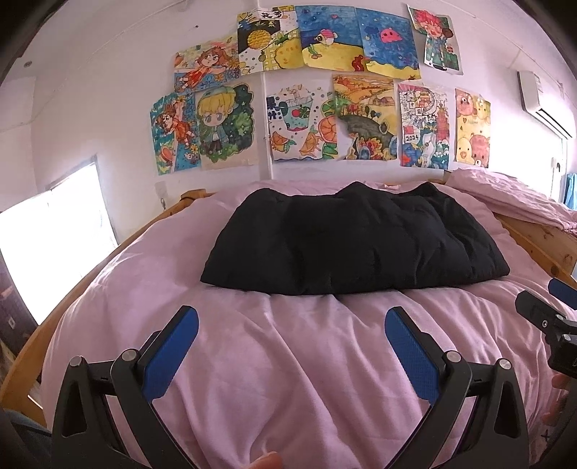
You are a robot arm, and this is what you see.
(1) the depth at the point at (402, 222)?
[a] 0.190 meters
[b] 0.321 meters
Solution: [b] 0.321 meters
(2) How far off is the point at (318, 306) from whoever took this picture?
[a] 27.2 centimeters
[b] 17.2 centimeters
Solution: [a] 27.2 centimeters
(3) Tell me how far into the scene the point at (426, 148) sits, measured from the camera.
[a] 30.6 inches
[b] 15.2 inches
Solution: [a] 30.6 inches
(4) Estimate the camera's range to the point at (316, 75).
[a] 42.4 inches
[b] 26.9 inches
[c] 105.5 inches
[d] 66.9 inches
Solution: [b] 26.9 inches
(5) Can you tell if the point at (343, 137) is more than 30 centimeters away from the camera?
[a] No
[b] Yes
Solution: [b] Yes
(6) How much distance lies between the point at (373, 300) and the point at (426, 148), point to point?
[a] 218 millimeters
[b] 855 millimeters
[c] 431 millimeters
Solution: [b] 855 millimeters
